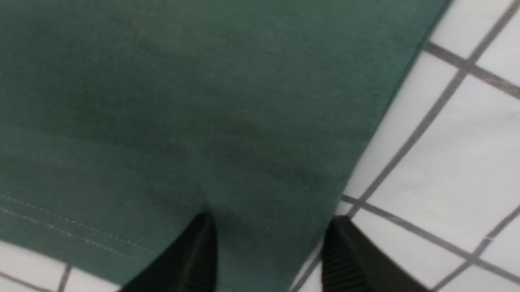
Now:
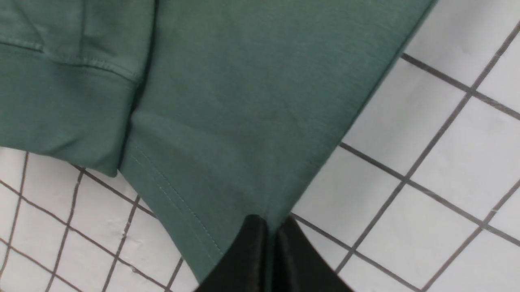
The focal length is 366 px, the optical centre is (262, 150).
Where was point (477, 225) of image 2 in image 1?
[464, 259]
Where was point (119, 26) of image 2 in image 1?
out of view
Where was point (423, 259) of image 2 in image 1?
out of view
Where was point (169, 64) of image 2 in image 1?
out of view
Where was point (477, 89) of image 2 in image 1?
[479, 59]
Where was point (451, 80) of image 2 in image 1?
[436, 44]
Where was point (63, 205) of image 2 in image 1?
out of view
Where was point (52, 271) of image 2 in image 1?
out of view
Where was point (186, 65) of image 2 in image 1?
out of view
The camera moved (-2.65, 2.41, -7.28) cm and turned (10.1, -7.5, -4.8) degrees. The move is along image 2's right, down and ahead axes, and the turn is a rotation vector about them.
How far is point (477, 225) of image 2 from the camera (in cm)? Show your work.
In image 1: (464, 259)
Lens distortion: small
Without the rotation = (464, 259) rotated by (-10.1, 7.5, 4.8) degrees = (537, 370)
Shift in y = 370 - 225 = 145 px
Pixels from centre = 370 - 150 = 220 px
Depth = (focal length * move down - pixels from centre * move ahead) / shift = (366 * 2.41 - 220 * (-7.28)) / 145 = (882.06 - (-1601.6)) / 145 = 2483.66 / 145 = 17.1 cm
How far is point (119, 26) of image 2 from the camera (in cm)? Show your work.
In image 1: out of view, so can't triangulate
Depth ~ 18.6 cm
